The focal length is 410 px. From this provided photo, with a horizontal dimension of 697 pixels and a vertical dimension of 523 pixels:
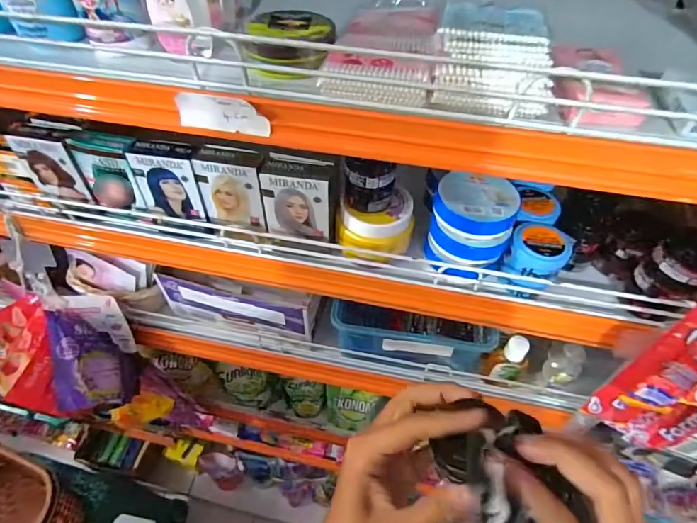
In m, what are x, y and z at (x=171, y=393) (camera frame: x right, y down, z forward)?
(-0.351, 0.259, 0.812)

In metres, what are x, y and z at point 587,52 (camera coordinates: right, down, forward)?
(0.187, -0.164, 0.321)

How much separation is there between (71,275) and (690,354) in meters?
0.745

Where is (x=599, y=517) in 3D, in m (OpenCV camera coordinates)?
(0.126, 0.128, 0.216)

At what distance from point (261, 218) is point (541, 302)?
306mm

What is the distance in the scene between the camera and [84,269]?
0.601 m

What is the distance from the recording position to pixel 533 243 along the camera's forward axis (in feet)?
1.311

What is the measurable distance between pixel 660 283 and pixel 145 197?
525 mm

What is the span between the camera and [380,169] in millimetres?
386

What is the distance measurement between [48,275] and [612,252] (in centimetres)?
69.1

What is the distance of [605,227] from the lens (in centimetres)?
44.8

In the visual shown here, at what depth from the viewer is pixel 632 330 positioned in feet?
1.365

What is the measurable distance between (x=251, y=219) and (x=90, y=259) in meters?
0.317

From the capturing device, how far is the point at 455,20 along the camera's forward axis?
278 millimetres

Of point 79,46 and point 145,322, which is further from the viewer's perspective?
point 145,322

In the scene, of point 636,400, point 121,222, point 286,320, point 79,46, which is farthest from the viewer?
point 286,320

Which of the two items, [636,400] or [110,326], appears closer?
[636,400]

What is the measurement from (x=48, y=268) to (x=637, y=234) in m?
0.711

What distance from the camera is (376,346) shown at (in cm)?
57.7

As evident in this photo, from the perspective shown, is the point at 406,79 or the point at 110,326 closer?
the point at 406,79

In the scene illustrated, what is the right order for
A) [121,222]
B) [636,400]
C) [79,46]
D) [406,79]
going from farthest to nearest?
[121,222]
[636,400]
[79,46]
[406,79]

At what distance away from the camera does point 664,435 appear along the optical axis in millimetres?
420

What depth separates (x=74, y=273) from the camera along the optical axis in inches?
23.65
